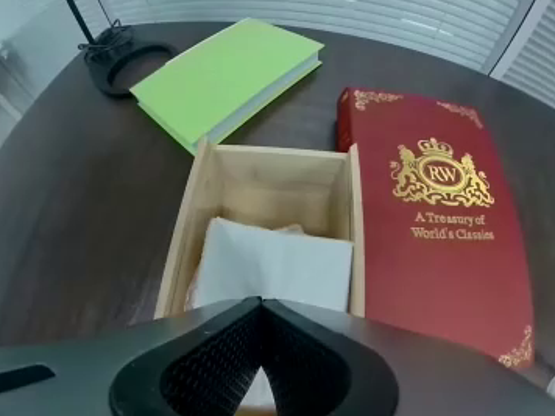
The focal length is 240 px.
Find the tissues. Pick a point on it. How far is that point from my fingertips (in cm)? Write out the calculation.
Where the fingertips would meet: at (247, 292), depth ≈ 10.7 cm
Tissues: at (284, 262), depth ≈ 12.5 cm
Forward = object depth - fingertip depth = 12.5 - 10.7 = 1.8 cm
Right of the fingertips ≈ 1.9 cm
Down from the fingertips ≈ -0.9 cm
Total distance = √(forward² + right² + down²) = √(1.8² + 1.9² + (-0.9)²) = 2.8 cm
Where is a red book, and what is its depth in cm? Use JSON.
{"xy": [446, 226], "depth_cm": 15.1}
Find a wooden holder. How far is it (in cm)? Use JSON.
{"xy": [180, 250], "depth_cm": 12.7}
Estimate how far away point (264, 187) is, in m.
0.211
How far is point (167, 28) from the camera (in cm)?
40.4
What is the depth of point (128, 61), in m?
0.361
